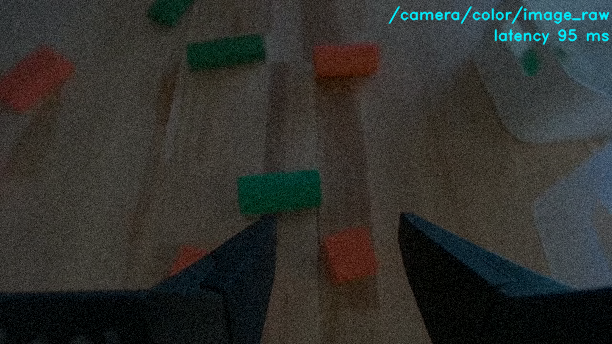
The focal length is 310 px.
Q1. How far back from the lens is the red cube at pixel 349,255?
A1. 8 inches.

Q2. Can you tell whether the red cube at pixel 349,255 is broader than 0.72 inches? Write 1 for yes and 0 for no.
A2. 1

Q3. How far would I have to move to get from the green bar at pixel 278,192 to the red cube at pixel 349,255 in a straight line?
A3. 3 inches.

